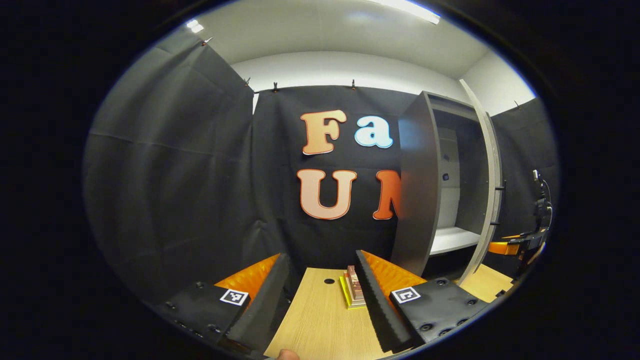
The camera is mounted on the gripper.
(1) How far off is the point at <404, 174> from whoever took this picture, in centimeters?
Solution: About 70.2 centimeters.
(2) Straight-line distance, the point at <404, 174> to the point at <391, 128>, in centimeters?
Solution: About 40.7 centimeters.
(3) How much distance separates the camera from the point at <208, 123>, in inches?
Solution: About 22.0 inches.
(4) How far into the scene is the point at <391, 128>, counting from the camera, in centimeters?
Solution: About 90.7 centimeters.
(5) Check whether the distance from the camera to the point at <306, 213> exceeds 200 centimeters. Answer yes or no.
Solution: No.
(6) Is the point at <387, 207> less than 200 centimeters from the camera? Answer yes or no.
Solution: Yes.
